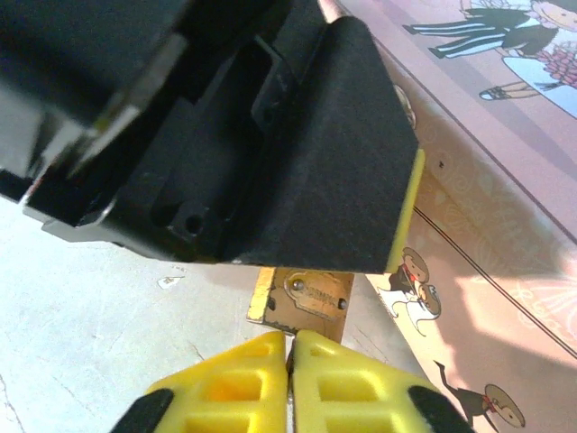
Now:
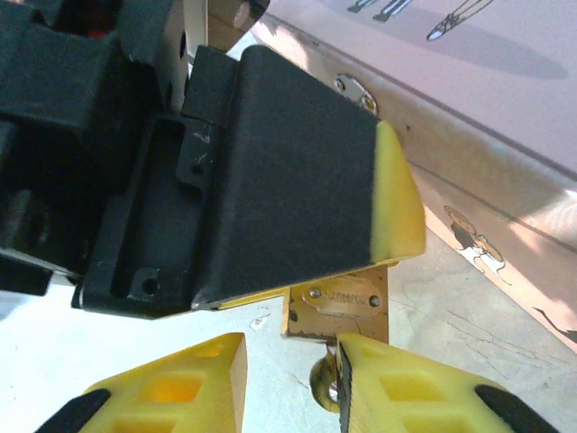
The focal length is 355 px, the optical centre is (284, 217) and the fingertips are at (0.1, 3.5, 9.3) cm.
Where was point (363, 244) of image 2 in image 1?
[385, 253]
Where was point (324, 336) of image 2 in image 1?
[294, 330]
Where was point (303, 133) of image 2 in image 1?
[372, 129]
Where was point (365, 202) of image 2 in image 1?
[394, 217]
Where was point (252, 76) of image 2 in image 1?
[351, 52]
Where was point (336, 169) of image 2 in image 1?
[385, 176]
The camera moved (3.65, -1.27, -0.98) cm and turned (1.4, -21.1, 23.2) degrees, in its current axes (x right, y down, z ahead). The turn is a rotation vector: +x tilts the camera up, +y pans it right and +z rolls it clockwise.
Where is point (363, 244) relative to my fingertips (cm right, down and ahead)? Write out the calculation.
Match in image 1: (385, 253)
Lens distortion: small
Without the rotation = (385, 253) rotated by (-1.4, 21.1, -23.2) degrees = (558, 188)
Shift in x = 558 - 363 = 195 px
Pixels from centre = 558 - 284 = 274 px
Depth = (focal length * move right - pixels from centre * move ahead) / shift = (355 * 3.65 - 274 * (-0.98)) / 195 = (1295.75 - (-268.52)) / 195 = 1564.27 / 195 = 8.0 cm
Right of the camera = (x - centre x) * depth / focal length = (363 - 284) * 8.0 / 355 = 1.8 cm
Down from the camera = (y - centre y) * depth / focal length = (244 - 217) * 8.0 / 355 = 0.6 cm
From the fingertips = (right, down, depth) - fingertips = (1.8, 0.6, 8.0) - (0.1, 3.5, 9.3) = (1.7, -2.9, -1.3) cm
Between the fingers? no
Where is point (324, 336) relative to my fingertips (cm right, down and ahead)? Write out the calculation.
Match in image 1: (294, 330)
Lens distortion: small
Without the rotation = (294, 330) rotated by (-1.4, 21.1, -23.2) degrees = (483, 309)
Shift in x = 483 - 324 = 159 px
Pixels from centre = 483 - 284 = 199 px
Depth = (focal length * move right - pixels from centre * move ahead) / shift = (355 * 3.65 - 199 * (-0.98)) / 159 = (1295.75 - (-195.02)) / 159 = 1490.77 / 159 = 9.4 cm
Right of the camera = (x - centre x) * depth / focal length = (324 - 284) * 9.4 / 355 = 1.1 cm
Down from the camera = (y - centre y) * depth / focal length = (336 - 217) * 9.4 / 355 = 3.2 cm
From the fingertips = (right, down, depth) - fingertips = (1.1, 3.2, 9.4) - (0.1, 3.5, 9.3) = (1.0, -0.3, 0.1) cm
Between the fingers? yes
